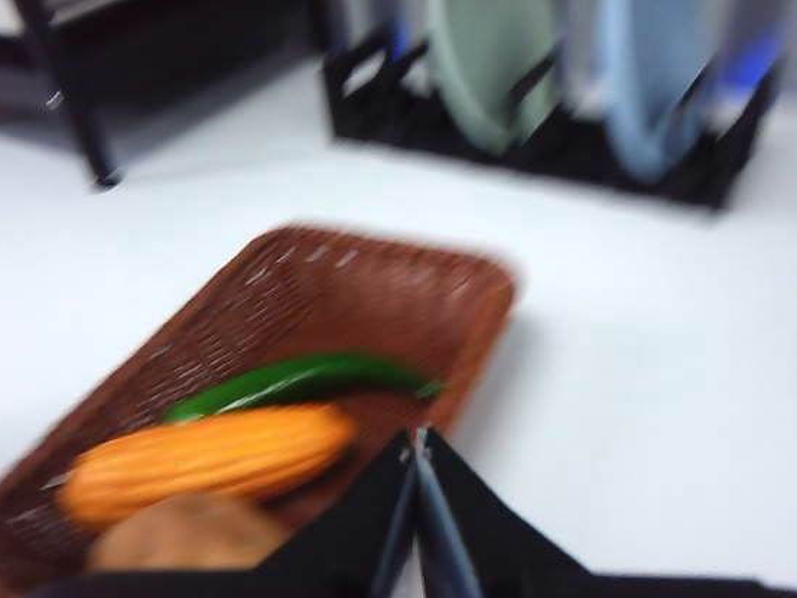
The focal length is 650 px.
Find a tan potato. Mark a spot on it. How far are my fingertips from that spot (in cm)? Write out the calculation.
Where the fingertips would meet: pixel (416, 446), depth ~ 13.4 cm
Tan potato: pixel (191, 536), depth ~ 27.4 cm
Forward = object depth - fingertip depth = 27.4 - 13.4 = 14.0 cm
Right of the fingertips ~ -9.5 cm
Down from the fingertips ~ 6.5 cm
Straight-line distance = sqrt(forward**2 + right**2 + down**2) = sqrt(14.0**2 + (-9.5)**2 + 6.5**2) = 18.1 cm
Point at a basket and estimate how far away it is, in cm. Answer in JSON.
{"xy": [364, 301], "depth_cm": 45.9}
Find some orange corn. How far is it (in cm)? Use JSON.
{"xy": [205, 460], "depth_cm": 32.1}
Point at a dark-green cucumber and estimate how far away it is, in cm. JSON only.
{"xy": [298, 384], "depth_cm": 38.2}
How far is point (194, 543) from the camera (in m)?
0.271
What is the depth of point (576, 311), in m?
0.473
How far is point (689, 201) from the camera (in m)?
0.546
